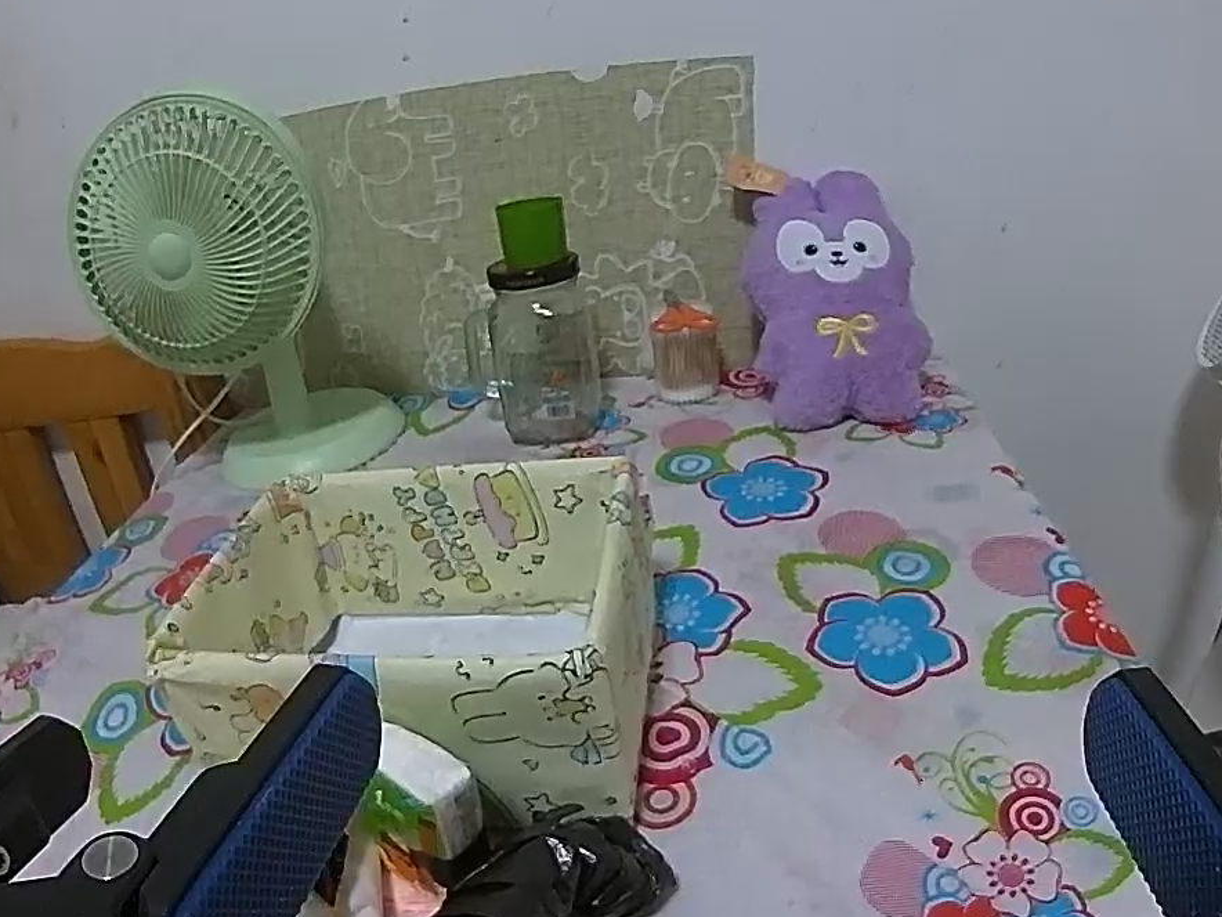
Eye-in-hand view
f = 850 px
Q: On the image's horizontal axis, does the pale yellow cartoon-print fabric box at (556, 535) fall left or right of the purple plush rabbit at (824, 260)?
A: left
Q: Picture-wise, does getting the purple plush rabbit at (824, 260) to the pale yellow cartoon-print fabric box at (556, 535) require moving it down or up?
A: down
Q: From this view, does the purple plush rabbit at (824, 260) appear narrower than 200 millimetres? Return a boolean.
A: true
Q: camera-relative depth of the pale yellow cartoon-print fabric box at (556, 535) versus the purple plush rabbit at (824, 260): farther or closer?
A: closer
